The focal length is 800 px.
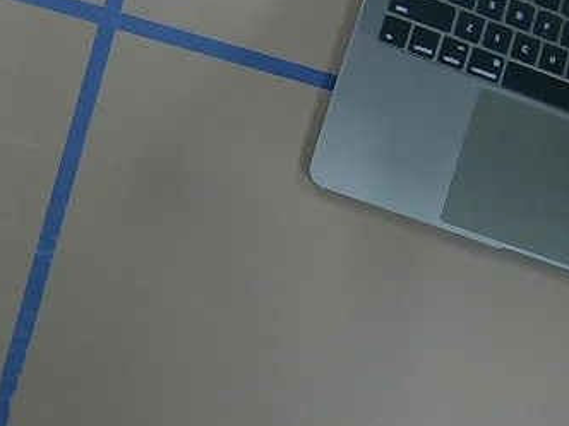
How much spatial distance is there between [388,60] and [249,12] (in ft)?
0.29

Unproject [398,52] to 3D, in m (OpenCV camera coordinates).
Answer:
(0.068, -0.096, 0.475)

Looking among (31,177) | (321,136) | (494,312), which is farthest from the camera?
(494,312)

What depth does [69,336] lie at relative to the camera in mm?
438

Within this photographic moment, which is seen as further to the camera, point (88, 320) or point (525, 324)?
point (525, 324)

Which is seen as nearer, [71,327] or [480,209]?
[71,327]

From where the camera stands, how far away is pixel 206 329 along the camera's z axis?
457mm

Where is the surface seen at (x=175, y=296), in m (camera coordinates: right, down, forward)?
(-0.062, 0.047, 0.452)

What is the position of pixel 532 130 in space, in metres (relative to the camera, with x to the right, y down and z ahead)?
(0.150, -0.051, 0.497)

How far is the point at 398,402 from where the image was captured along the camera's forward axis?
48.5 centimetres

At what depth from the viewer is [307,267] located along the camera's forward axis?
0.47 m

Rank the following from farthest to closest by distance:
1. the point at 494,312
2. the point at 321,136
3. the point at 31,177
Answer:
the point at 494,312, the point at 321,136, the point at 31,177

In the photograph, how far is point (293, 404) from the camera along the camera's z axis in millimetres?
470

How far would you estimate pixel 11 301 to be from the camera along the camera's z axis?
1.411 feet

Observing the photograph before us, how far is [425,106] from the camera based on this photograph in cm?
48.0

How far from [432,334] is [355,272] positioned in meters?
0.06

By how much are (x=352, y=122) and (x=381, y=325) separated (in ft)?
0.40

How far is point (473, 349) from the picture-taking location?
0.50 metres

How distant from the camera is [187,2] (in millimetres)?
449

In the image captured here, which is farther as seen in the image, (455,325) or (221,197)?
(455,325)

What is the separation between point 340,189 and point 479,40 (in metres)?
0.13

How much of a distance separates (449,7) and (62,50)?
0.760 ft

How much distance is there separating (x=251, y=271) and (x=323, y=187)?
0.06 m
